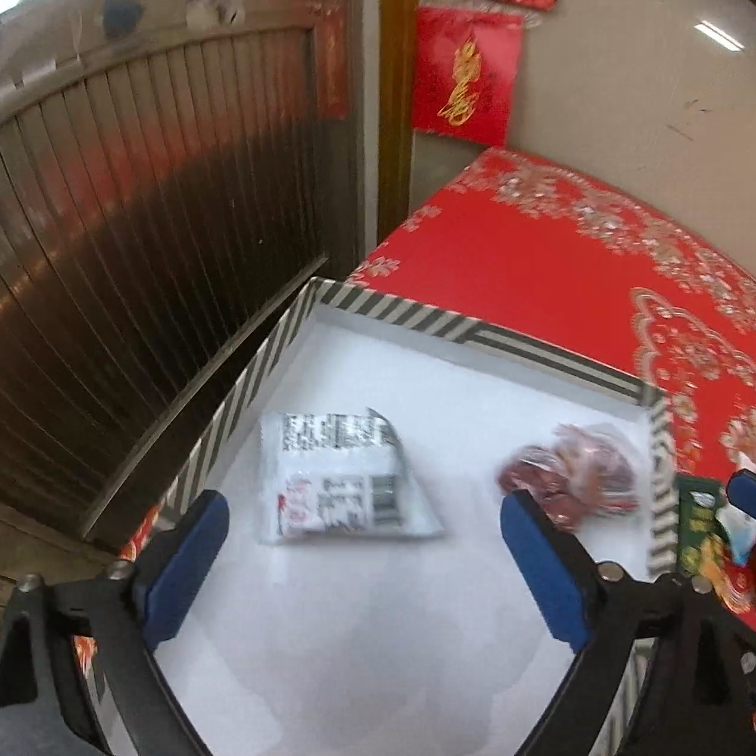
In reality, the white snack packet is 2.6 in wide.
The depth of the white snack packet is 5.9 in.
